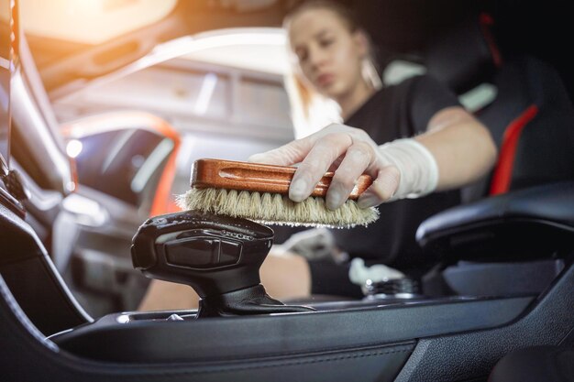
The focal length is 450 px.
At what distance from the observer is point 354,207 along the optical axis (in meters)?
0.49

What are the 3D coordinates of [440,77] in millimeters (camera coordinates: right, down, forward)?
(490, -363, 1444)

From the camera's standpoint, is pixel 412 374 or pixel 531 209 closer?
pixel 412 374

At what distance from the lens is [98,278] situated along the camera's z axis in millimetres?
1441

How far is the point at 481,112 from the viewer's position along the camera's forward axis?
52.6 inches

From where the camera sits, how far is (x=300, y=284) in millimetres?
1184

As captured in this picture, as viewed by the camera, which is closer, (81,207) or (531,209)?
(531,209)

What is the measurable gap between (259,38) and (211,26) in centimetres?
31

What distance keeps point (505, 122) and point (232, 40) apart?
109 cm

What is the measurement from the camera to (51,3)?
3.35ft

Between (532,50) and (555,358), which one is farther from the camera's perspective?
(532,50)

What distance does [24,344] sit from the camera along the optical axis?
0.33 m

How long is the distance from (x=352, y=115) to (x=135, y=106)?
1.45 metres

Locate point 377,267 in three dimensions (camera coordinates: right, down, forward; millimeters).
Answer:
(216, 184, 1082)

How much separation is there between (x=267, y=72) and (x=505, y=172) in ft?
5.17

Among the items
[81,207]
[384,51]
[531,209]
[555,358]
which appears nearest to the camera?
[555,358]

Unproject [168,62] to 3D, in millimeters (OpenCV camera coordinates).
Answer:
(-619, -669, 2359)

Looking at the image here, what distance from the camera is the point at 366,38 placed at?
1.69 m

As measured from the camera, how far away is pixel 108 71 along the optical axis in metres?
1.38

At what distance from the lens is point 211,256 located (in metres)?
0.41

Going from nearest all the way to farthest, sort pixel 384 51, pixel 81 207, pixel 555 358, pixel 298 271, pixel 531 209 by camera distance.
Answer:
pixel 555 358 → pixel 531 209 → pixel 298 271 → pixel 81 207 → pixel 384 51

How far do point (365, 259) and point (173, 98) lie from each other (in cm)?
177

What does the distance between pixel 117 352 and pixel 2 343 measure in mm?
81
